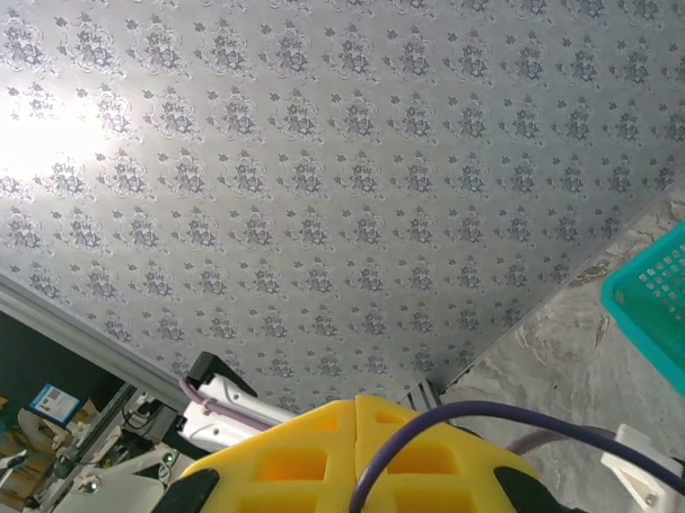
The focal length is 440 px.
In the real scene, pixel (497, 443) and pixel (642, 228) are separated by 15.5 inches, point to point.
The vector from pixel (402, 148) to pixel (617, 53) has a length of 13.8 inches.
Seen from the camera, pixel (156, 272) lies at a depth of 27.9 inches.
